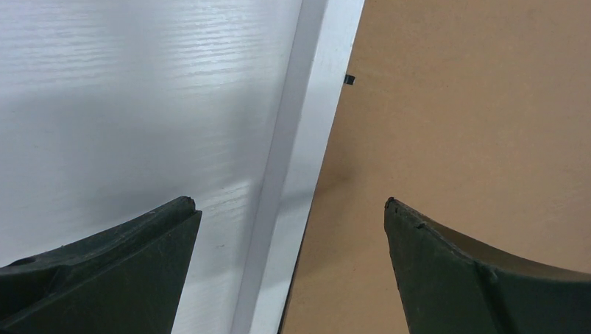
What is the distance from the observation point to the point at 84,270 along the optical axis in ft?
0.241

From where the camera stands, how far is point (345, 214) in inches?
7.92

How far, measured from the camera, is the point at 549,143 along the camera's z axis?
0.848ft

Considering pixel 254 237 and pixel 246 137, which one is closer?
pixel 246 137

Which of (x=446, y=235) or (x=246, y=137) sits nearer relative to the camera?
(x=446, y=235)

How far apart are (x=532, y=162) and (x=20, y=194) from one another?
0.335 m

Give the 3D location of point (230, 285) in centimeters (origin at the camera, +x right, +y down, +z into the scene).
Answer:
(-3.9, 7.1, 19.0)

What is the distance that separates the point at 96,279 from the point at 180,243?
51 millimetres

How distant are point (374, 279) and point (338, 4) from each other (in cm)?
18.6

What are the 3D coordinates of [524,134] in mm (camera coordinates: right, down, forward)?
(178, -25, 242)

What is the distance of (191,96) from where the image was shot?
0.145 meters

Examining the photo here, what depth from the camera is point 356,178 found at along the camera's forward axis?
194 millimetres

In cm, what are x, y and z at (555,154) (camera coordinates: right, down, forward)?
(22.4, -1.0, 26.8)

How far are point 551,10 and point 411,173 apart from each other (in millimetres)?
146

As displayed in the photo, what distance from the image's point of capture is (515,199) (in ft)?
0.879

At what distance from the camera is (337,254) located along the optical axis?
21.2 centimetres

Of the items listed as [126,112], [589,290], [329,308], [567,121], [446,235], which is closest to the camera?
[589,290]

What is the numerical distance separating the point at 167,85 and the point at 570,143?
1.061 ft

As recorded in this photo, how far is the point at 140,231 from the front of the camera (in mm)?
99

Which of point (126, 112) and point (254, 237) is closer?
point (126, 112)

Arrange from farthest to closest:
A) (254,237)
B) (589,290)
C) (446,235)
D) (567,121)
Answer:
(567,121) > (254,237) > (446,235) > (589,290)

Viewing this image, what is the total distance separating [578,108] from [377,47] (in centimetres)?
21.1

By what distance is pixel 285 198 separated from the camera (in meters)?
0.167
